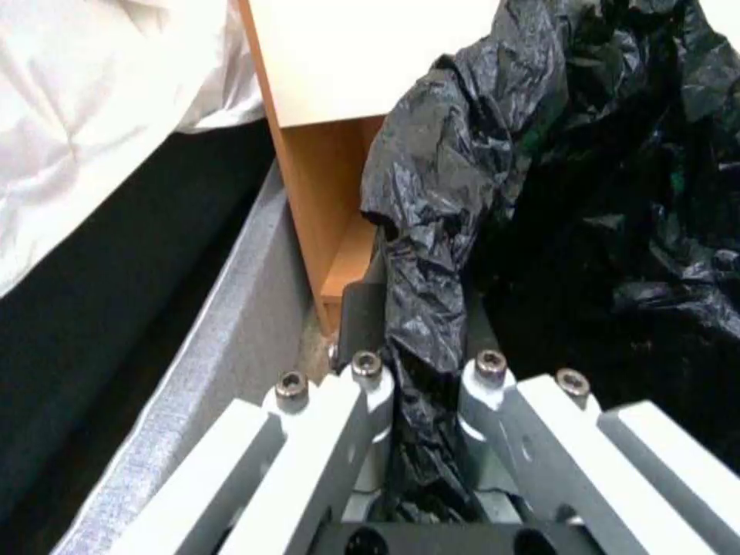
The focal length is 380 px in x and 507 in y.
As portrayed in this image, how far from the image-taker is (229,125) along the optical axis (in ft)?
1.522

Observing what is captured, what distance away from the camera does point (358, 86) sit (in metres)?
0.415

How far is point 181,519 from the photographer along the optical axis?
63mm

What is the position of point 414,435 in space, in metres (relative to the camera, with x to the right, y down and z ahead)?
(0.012, 0.032, 0.100)

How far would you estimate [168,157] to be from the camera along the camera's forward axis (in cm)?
39.5

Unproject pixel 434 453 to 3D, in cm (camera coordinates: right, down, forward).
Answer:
(1.8, 3.5, 10.1)

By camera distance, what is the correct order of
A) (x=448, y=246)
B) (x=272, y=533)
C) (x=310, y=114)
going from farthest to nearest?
(x=310, y=114) → (x=448, y=246) → (x=272, y=533)

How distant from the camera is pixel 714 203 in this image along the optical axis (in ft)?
0.575

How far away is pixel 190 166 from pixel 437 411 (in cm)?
41.4

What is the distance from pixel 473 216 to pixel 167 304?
359 mm

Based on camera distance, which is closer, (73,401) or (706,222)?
(706,222)

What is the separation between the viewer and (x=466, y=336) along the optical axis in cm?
10.6

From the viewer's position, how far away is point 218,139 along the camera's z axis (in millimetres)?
482

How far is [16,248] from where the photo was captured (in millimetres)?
232

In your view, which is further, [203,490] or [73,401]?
[73,401]

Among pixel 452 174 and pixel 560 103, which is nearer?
pixel 452 174

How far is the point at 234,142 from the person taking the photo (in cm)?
51.9

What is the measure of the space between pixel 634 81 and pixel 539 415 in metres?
0.143

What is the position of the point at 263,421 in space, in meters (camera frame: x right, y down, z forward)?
(-0.023, 0.024, 0.083)

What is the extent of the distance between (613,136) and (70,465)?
39.2 centimetres

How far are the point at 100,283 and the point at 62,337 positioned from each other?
0.044 m

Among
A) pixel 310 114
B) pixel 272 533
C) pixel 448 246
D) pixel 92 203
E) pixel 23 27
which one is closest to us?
pixel 272 533
